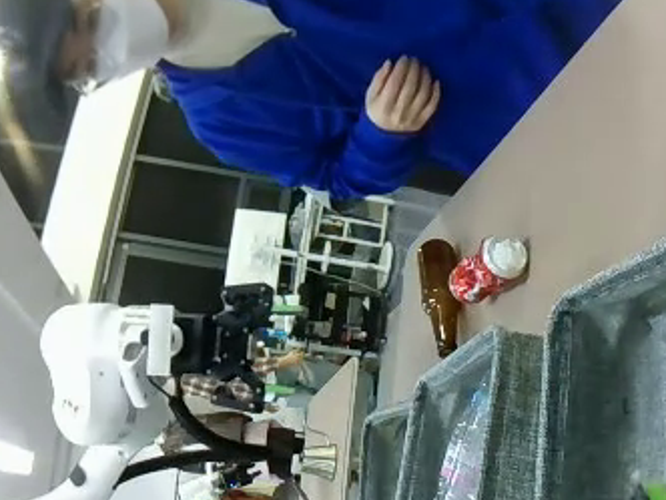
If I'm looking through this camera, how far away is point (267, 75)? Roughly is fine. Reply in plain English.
The distance from the camera to point (267, 75) is 91 cm.
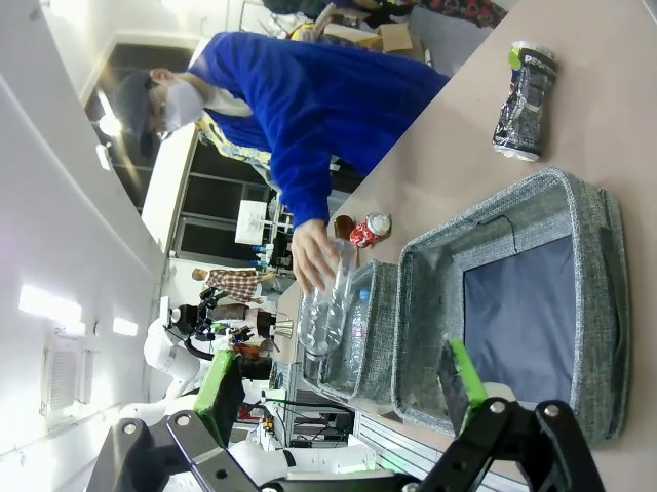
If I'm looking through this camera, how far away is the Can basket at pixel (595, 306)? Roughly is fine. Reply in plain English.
The distance from the camera to the Can basket at pixel (595, 306) is 22 cm.
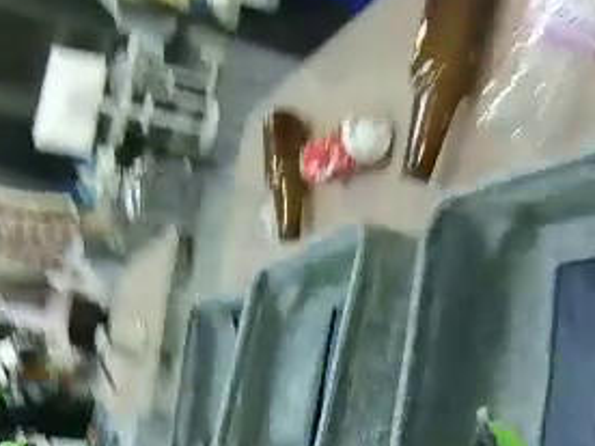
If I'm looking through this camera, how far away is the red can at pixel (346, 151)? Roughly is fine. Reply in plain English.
The distance from the camera to the red can at pixel (346, 151) is 77 cm.
